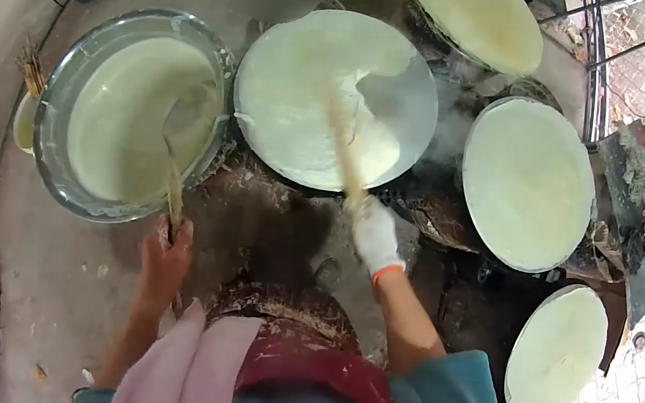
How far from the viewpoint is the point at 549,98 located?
107.5 centimetres

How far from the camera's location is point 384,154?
1.919 feet

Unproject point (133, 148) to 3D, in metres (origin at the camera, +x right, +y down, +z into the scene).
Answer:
(-0.482, -0.159, 0.747)

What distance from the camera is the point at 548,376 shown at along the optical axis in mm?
609

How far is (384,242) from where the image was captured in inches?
19.61

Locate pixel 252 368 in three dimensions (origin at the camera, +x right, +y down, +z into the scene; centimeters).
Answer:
(-6.4, 14.7, 26.3)

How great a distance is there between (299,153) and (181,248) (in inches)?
11.15

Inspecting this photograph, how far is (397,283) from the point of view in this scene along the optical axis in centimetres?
46.8

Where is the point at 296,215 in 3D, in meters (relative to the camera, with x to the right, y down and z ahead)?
(-0.105, 0.055, 1.329)

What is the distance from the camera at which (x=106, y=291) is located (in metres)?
1.254

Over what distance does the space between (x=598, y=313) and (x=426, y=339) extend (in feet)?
1.992

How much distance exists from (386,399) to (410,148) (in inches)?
17.84

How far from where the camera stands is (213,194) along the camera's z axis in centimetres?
130.1

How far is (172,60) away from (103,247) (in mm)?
984

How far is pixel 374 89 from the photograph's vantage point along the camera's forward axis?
603 millimetres

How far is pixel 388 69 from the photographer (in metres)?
0.610
